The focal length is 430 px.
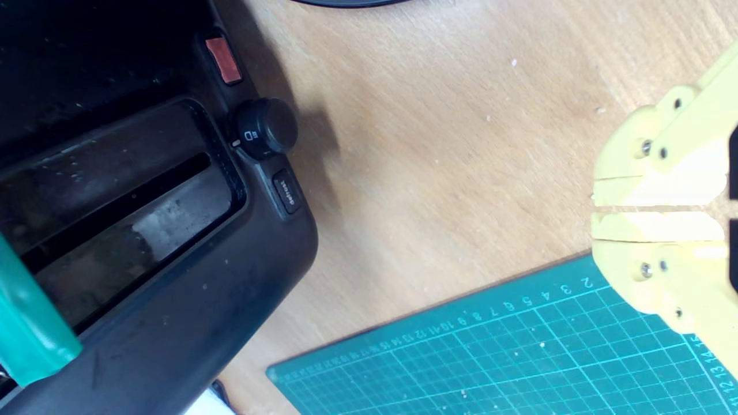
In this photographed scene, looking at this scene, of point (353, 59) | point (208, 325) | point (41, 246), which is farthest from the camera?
point (353, 59)

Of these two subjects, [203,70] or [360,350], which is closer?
[203,70]

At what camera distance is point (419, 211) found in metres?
0.322

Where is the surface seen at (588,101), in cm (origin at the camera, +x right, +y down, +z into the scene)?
(13.0, -6.4, 24.2)

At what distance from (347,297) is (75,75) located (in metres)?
0.276

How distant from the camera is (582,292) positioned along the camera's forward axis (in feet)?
0.960

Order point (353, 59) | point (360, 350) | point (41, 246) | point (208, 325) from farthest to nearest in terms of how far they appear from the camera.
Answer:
point (360, 350) > point (353, 59) > point (208, 325) > point (41, 246)

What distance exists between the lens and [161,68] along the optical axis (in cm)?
22.6

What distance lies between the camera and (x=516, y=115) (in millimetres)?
262

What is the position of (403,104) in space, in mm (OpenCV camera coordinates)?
(32, -76, 290)

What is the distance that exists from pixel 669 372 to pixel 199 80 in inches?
14.11

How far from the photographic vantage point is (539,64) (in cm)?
24.5

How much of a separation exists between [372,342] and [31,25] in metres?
0.343

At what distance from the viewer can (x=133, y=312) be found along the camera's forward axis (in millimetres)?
190

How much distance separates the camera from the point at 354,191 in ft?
1.117

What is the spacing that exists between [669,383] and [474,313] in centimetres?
13.8

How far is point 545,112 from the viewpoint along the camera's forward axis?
25.4 cm

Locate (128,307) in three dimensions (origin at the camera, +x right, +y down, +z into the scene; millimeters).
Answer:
(-100, 40, 189)

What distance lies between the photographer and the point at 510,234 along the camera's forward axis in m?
0.299

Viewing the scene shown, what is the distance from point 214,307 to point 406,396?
0.265 metres

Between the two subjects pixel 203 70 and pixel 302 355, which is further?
pixel 302 355

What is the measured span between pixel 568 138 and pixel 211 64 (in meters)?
0.215
